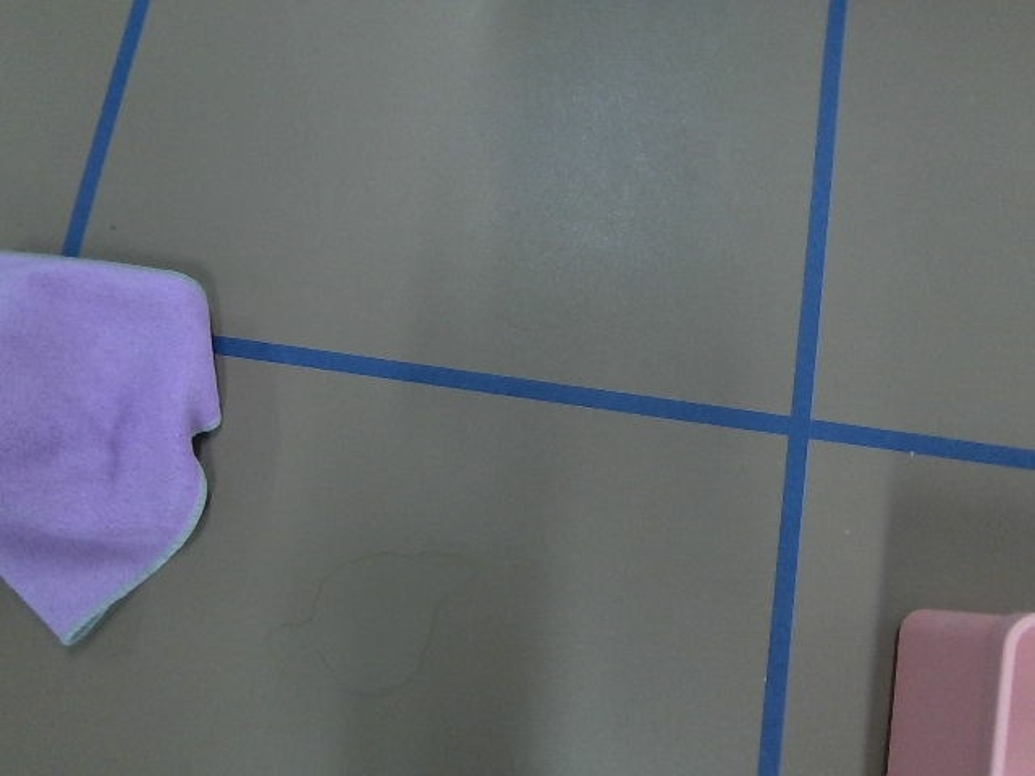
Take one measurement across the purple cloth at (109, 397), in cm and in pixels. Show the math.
Actual size ≈ 16.8 cm
Edge pixels: (109, 264), (109, 603)
Size in pixels = 603 − 264 = 339 px
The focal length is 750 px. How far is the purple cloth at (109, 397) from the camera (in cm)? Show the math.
Distance from the camera = focal length × actual size / size in pixels = 750 × 16.8 / 339 = 37.2 cm
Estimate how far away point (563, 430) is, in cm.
38.4
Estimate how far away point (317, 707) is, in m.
0.365
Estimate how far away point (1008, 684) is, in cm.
26.2
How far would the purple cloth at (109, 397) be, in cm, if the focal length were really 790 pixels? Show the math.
Distance from the camera = focal length × actual size / size in pixels = 790 × 16.8 / 339 = 39.2 cm
